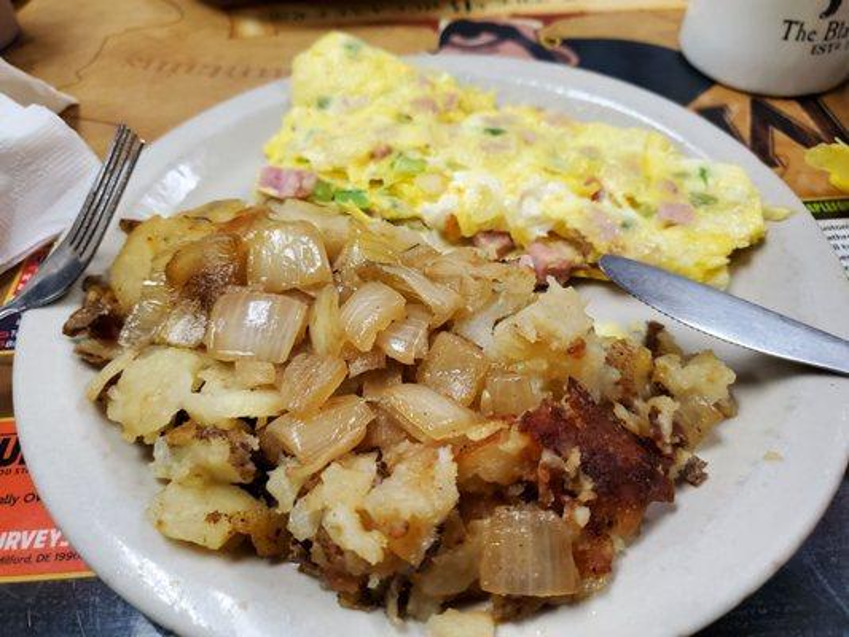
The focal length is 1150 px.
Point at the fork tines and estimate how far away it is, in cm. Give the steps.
Pixel: (104, 193)
Opposite edges: (77, 255), (131, 131)
Apparent span = √((131 - 77)² + (255 - 131)²) = 135 px
True span ≈ 4.2 cm
Distance from the camera = focal length · true span / apparent span = 1150 · 4.2 / 135 = 35.8 cm
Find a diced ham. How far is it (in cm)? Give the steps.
Pixel: (287, 182)
Opposite edges: (260, 180), (314, 185)
Apparent span = √((314 - 260)² + (185 - 180)²) = 54 px
True span ≈ 1.9 cm
Distance from the camera = focal length · true span / apparent span = 1150 · 1.9 / 54 = 40.5 cm
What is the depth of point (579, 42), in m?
0.498
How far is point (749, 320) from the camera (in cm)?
32.5
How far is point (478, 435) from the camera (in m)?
0.286
